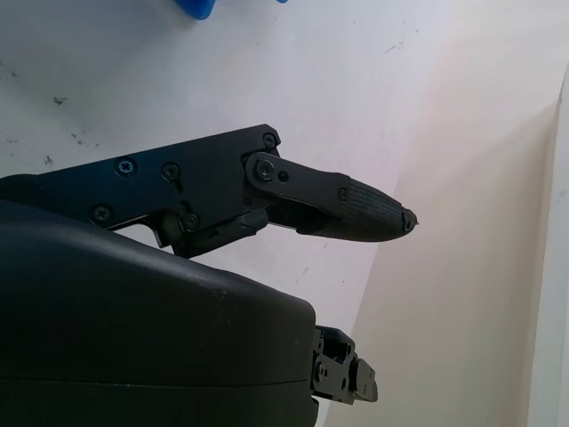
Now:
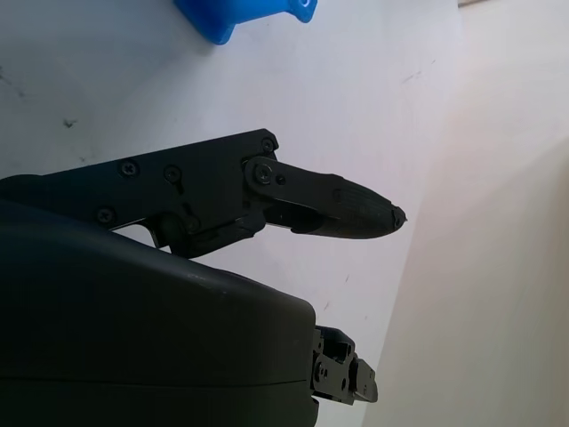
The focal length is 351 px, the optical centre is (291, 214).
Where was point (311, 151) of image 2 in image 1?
[293, 123]
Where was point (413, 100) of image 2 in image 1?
[396, 70]
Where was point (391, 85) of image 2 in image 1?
[373, 55]
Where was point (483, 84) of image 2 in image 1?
[466, 52]
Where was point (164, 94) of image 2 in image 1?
[149, 70]
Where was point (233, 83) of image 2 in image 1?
[215, 57]
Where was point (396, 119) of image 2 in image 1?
[378, 89]
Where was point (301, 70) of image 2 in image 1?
[283, 42]
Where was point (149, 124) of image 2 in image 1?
[135, 100]
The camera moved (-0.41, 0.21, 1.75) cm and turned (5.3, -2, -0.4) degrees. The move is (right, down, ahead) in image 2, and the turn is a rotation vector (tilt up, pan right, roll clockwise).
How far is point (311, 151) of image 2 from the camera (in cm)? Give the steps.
Same point in image 1: (293, 123)
Lens distortion: small
Corrected for the turn = (293, 123) rotated by (-5.3, 2, 0.4) degrees = (306, 157)
Disparity in y = 157 - 151 = 6 px, too small to triangulate
Estimated depth ~ 31.7 cm
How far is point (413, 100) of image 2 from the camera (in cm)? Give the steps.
Same point in image 1: (396, 70)
Lens distortion: small
Corrected for the turn = (396, 70) rotated by (-5.3, 2, 0.4) degrees = (407, 106)
Disparity in x = 407 - 413 = -6 px, too small to triangulate
Estimated depth ~ 50.9 cm
